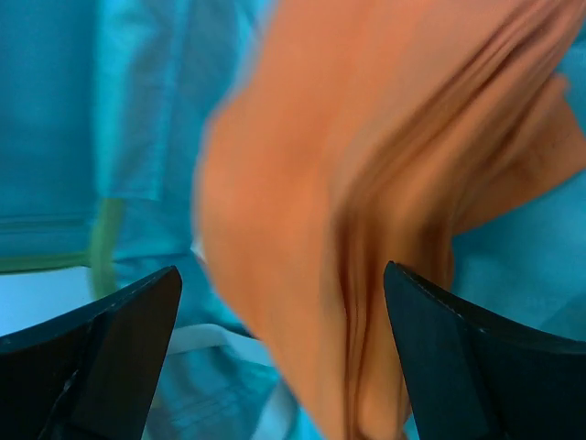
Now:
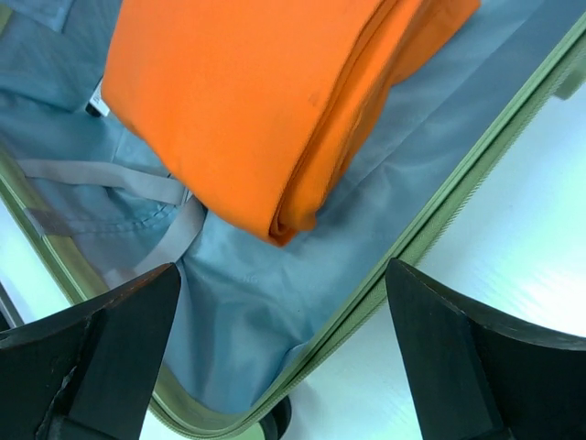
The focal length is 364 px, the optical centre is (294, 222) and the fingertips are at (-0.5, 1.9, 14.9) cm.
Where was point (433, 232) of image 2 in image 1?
out of view
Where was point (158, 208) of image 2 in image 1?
[259, 365]
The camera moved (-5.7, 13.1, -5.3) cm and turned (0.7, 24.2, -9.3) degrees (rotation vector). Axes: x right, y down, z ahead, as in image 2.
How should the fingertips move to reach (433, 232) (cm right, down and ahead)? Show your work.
Match in image 1: out of view, so can't triangulate
Depth ≈ 14.9 cm
Right of the camera = (x - centre x) · depth / focal length = (433 - 294) · 14.9 / 364 = 5.7 cm
Down from the camera = (y - centre y) · depth / focal length = (232 - 222) · 14.9 / 364 = 0.4 cm
Offset = (right, down, depth) - fingertips = (5.7, 0.4, 14.9) - (-0.5, 1.9, 14.9) = (6.2, -1.5, 0.0) cm
Between the fingers? no
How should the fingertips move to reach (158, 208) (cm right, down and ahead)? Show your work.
Match in image 1: (259, 365)
Lens distortion: small
With the camera's turn undone = (259, 365) rotated by (-0.7, -24.2, 9.3) degrees = (57, 371)
Disparity in y = 371 - 208 = 163 px
Pixels from centre = 371 - 222 = 149 px
Depth = (focal length · move down - pixels from centre · move ahead) / disparity = (364 · 13.1 - 149 · (-5.3)) / 163 = (4768.4 - (-789.7)) / 163 = 5558.1 / 163 = 34.1 cm
Right of the camera = (x - centre x) · depth / focal length = (158 - 294) · 34.1 / 364 = -12.7 cm
Down from the camera = (y - centre y) · depth / focal length = (208 - 222) · 34.1 / 364 = -1.3 cm
Offset = (right, down, depth) - fingertips = (-12.7, -1.3, 34.1) - (-0.5, 1.9, 14.9) = (-12.2, -3.2, 19.2) cm
Between the fingers? no
